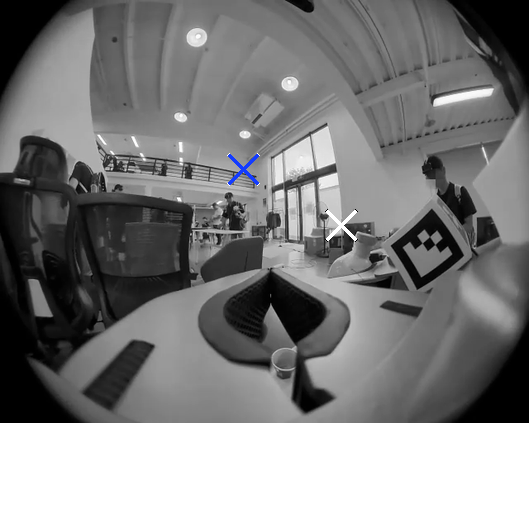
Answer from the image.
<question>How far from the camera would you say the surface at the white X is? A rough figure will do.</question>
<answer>I'd say 12 feet.</answer>
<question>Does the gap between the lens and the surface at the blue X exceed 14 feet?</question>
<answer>Yes.</answer>
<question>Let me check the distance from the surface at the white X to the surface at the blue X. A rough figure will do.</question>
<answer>approx 16 feet</answer>
